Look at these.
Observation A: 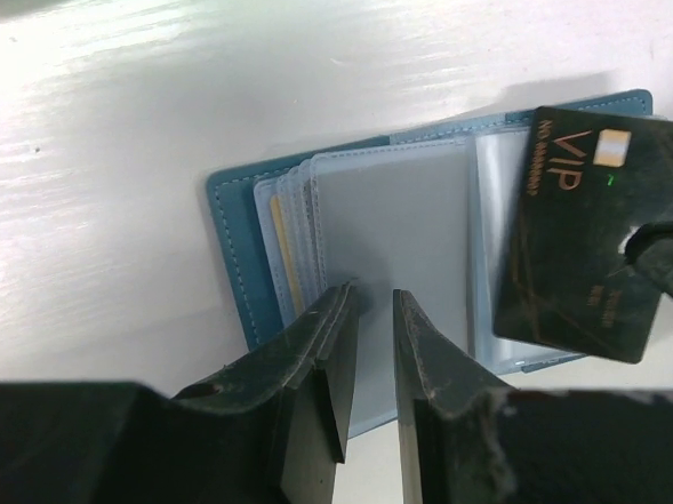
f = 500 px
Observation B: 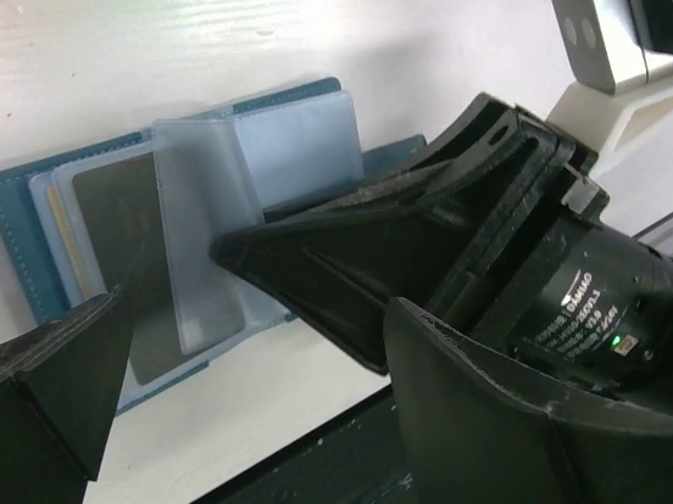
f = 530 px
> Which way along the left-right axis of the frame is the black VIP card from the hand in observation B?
left
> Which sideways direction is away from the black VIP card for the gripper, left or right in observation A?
left
